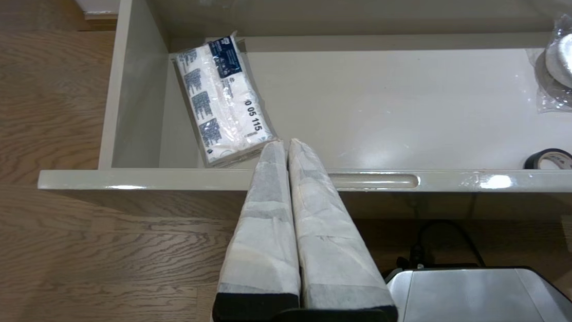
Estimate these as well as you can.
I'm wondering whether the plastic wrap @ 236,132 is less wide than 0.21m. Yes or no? yes
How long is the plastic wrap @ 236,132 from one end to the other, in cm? Best guess, 19.4cm.
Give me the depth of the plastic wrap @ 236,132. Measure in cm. About 48.8cm from the camera.
